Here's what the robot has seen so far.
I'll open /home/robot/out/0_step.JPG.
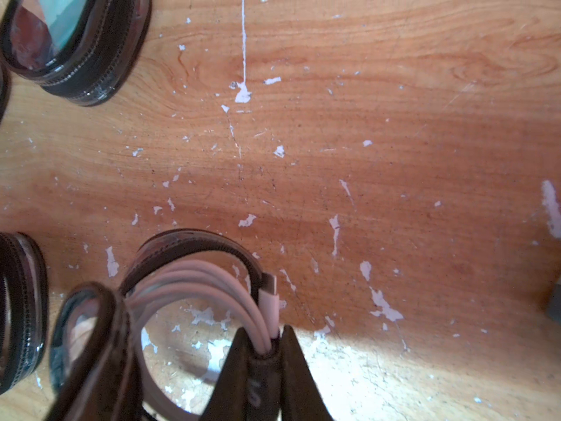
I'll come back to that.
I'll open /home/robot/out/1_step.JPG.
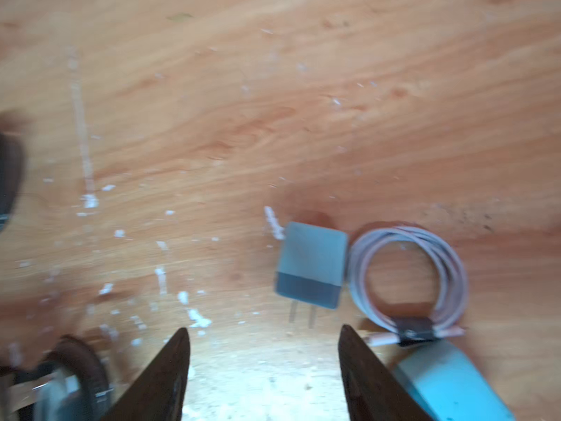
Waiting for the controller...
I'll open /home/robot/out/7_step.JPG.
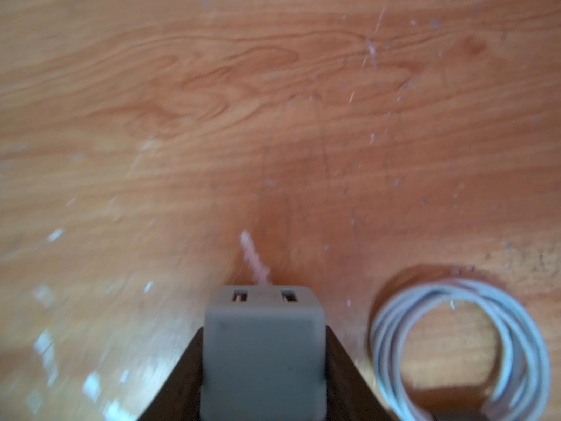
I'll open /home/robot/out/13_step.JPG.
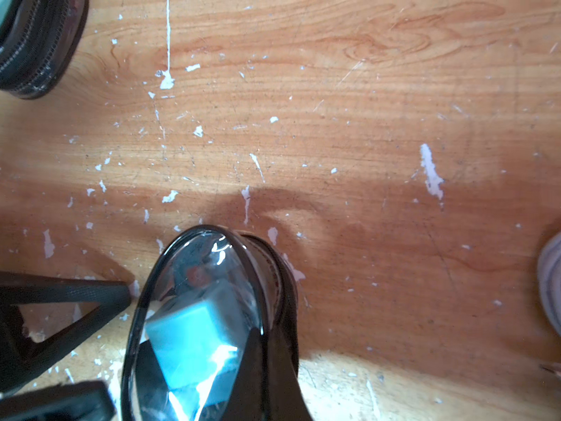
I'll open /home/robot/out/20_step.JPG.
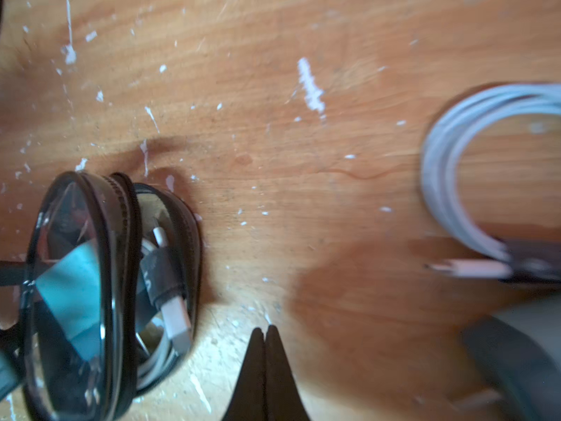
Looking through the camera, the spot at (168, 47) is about 13.8 centimetres away.
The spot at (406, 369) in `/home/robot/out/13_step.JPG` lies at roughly 12.5 centimetres from the camera.
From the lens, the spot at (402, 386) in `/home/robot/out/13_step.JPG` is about 12.5 centimetres away.
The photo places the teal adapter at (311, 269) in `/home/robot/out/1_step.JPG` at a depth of 15.1 centimetres.
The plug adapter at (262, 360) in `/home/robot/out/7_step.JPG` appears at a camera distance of 7.3 centimetres.
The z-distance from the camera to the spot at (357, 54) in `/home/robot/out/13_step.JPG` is 14.1 centimetres.
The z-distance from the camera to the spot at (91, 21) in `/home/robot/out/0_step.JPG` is 13.3 centimetres.
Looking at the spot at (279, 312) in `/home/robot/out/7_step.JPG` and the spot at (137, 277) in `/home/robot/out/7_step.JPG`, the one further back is the spot at (137, 277) in `/home/robot/out/7_step.JPG`.
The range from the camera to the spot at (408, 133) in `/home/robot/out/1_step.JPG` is 18.1 centimetres.
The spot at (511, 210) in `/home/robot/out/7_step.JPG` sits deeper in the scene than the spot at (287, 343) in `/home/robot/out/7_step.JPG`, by 4.0 centimetres.
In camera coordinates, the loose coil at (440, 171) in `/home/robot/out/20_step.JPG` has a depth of 9.8 centimetres.
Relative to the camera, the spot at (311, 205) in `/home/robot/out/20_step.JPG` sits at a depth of 11.5 centimetres.
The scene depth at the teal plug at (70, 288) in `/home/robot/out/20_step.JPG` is 9.9 centimetres.
